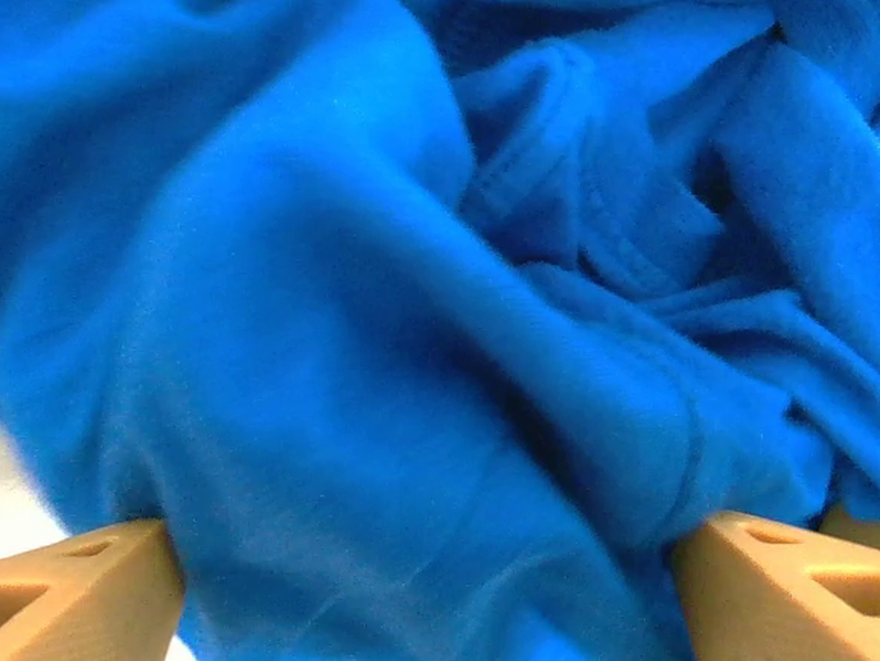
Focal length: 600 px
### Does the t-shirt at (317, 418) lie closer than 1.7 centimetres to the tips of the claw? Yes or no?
No.

